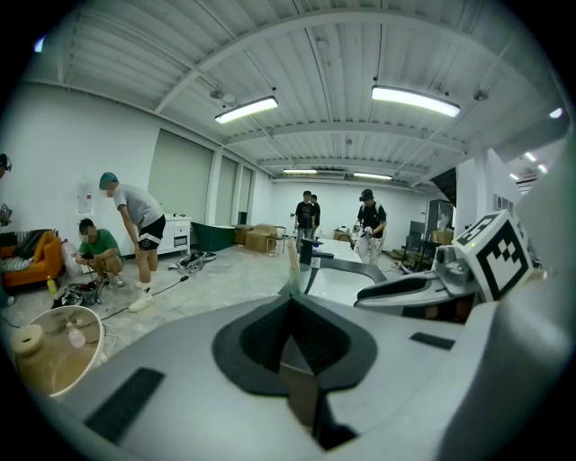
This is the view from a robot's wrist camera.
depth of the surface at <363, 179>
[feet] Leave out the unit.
13.8

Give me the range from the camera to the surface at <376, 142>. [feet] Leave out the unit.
7.7

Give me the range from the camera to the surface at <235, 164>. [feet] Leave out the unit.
12.3

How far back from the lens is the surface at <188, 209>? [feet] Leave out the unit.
8.7

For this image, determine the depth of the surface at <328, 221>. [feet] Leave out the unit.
15.4

